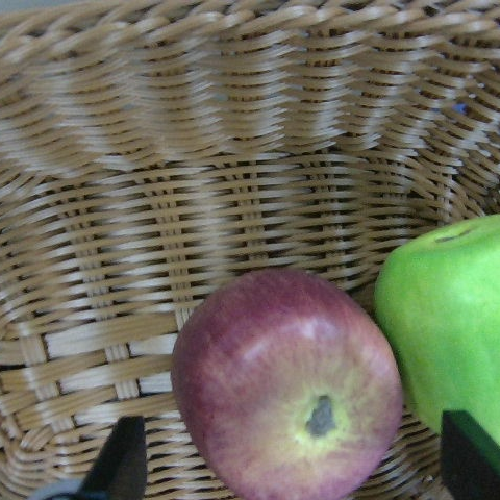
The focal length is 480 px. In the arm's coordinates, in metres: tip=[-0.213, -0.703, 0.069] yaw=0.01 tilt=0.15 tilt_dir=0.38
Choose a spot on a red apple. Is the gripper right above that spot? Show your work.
Red apple: pixel (285, 377)
Spot straight below the gripper: (289, 424)
Offset right in the image ~ -0.004 m
Offset up in the image ~ 0.021 m
Image right, in the arm's axes = (cos(yaw), sin(yaw)) = (cos(0.01), sin(0.01)) = (1.000, 0.010)
Image up, in the arm's axes = (-sin(yaw), cos(yaw)) = (-0.010, 1.000)
Move = offset right * image right + offset up * image up = -0.004 * (1.000, 0.010) + 0.021 * (-0.010, 1.000) = (-0.004, 0.021) m
Goal = tip + move = (-0.213, -0.703) + (-0.004, 0.021) = (-0.217, -0.682) m
Distance to move = sqrt((-0.004)**2 + 0.021**2) = 0.021 m
Lined up (within 0.02 m)? 0.021 >= 0.02, so no
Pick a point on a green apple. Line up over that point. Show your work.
Green apple: pixel (479, 299)
Spot straight below the gripper: (289, 424)
Offset right in the image ~ 0.060 m
Offset up in the image ~ 0.040 m
Image right, in the arm's axes = (cos(yaw), sin(yaw)) = (cos(0.01), sin(0.01)) = (1.000, 0.010)
Image up, in the arm's axes = (-sin(yaw), cos(yaw)) = (-0.010, 1.000)
Move = offset right * image right + offset up * image up = 0.060 * (1.000, 0.010) + 0.040 * (-0.010, 1.000) = (0.060, 0.041) m
Goal = tip + move = (-0.213, -0.703) + (0.060, 0.041) = (-0.153, -0.662) m
Distance to move = sqrt(0.060**2 + 0.041**2) = 0.073 m
Lined up already (within 0.02 m)? 0.073 >= 0.02, so no
